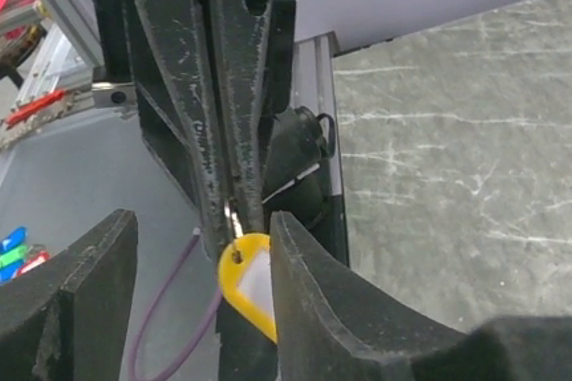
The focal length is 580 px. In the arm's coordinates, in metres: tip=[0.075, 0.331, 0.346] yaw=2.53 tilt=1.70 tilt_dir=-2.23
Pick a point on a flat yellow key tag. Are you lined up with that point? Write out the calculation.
Flat yellow key tag: pixel (250, 287)
Spot straight below the gripper: (225, 260)
Gap right in the picture ≈ 0.005 m
Gap up in the picture ≈ -0.007 m
Picture right, in the arm's axes = (cos(yaw), sin(yaw)) = (cos(2.53), sin(2.53)) = (-0.819, 0.574)
Picture up, in the arm's axes = (-sin(yaw), cos(yaw)) = (-0.574, -0.819)
Move = gap right · picture right + gap up · picture up = 0.005 · (-0.819, 0.574) + (-0.007) · (-0.574, -0.819) = (0.000, 0.009) m
New position = tip + move = (0.075, 0.331) + (0.000, 0.009) = (0.075, 0.340) m
Distance to move = √(0.000² + 0.009²) = 0.009 m
Lined up (within 0.02 m)? 0.009 < 0.02, so yes
